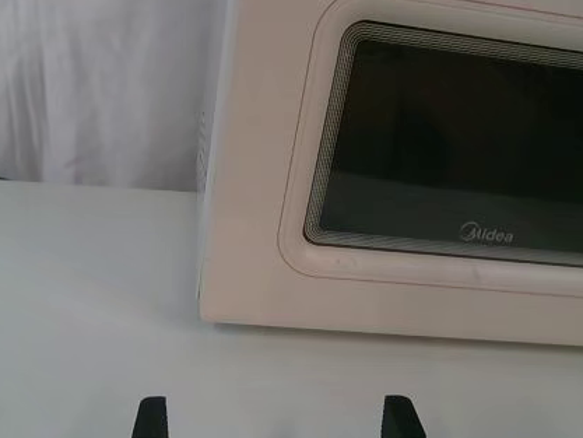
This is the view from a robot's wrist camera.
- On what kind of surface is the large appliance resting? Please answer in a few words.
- A plain white surface
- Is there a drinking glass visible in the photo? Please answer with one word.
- No
- Quick one: depth of the spot at x=348, y=25? Answer in a sentence.
- Along the camera's viewing axis, the spot at x=348, y=25 is 27.2 centimeters out.
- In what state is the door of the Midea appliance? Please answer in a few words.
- Shut
